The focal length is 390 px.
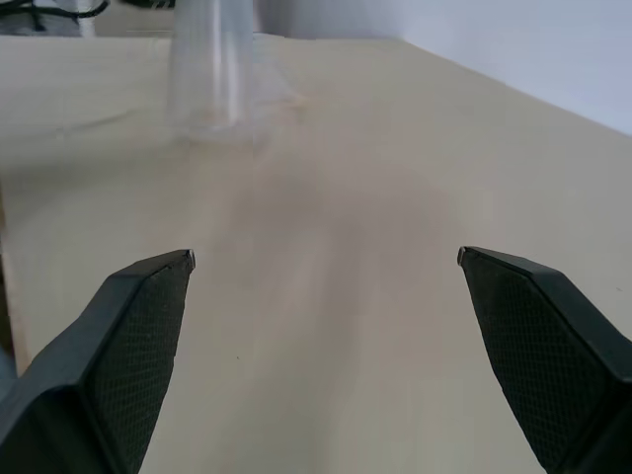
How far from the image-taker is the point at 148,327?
0.073 meters

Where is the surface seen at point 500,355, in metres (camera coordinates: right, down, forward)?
(0.040, 0.025, 0.081)

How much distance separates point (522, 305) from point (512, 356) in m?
0.011

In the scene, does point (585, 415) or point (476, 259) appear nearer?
point (585, 415)

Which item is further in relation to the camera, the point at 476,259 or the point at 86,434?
the point at 476,259

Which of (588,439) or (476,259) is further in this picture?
(476,259)

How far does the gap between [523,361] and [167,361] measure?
0.234ft

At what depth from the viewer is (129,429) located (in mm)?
65

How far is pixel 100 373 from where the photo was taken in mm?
57

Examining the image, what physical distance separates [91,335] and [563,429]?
0.256 feet

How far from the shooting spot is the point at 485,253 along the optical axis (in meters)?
0.091

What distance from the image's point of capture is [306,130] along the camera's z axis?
0.437 metres

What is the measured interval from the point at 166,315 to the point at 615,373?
3.10 inches

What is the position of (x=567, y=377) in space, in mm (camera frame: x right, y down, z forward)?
(42, 23, 63)

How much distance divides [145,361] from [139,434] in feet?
0.042

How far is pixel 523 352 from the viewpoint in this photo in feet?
0.239

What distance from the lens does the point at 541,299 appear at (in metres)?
0.069

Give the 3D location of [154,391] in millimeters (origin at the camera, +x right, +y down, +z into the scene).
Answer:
(-30, 30, 75)

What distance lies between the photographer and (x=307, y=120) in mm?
462

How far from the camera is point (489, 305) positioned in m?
0.087
